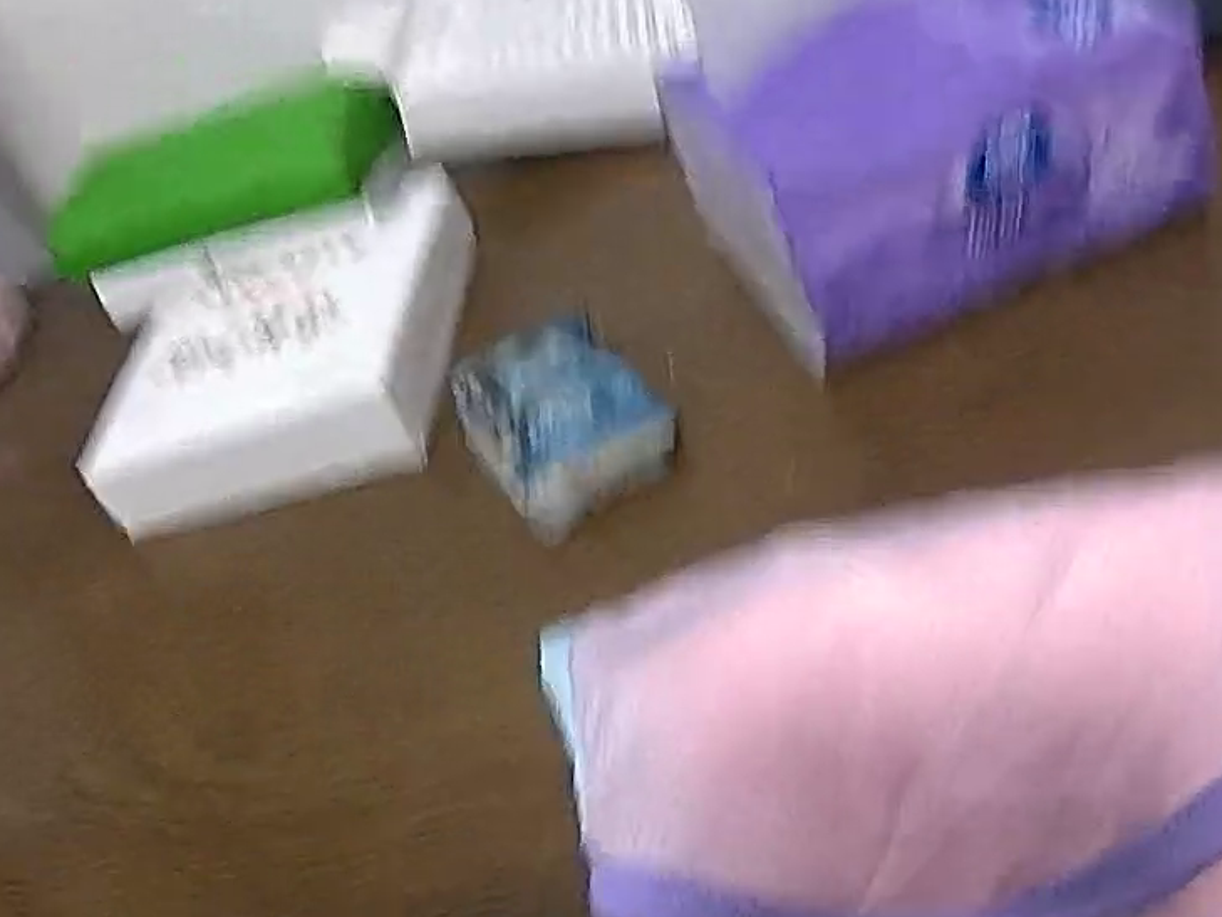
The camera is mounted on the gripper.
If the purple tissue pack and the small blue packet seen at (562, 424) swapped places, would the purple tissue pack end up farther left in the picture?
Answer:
yes
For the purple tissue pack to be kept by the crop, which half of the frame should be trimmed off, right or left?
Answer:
left
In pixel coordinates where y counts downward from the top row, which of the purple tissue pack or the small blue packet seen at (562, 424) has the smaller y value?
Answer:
the purple tissue pack
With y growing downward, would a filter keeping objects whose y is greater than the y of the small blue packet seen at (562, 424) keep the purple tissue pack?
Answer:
no
